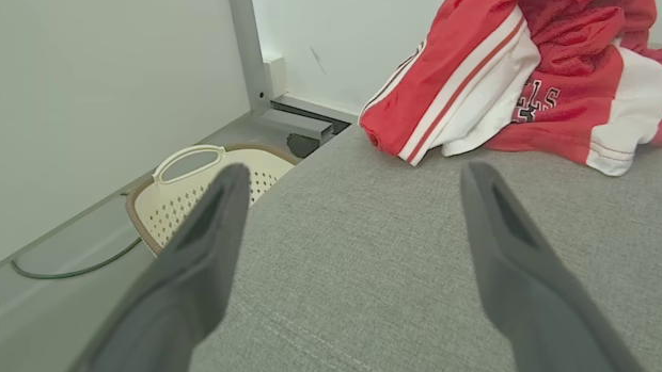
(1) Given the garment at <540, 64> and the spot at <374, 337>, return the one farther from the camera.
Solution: the garment at <540, 64>
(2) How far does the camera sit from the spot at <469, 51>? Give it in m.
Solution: around 0.353 meters
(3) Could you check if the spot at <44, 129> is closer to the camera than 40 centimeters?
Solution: no
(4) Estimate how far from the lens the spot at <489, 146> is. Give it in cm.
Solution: around 37.5 centimeters
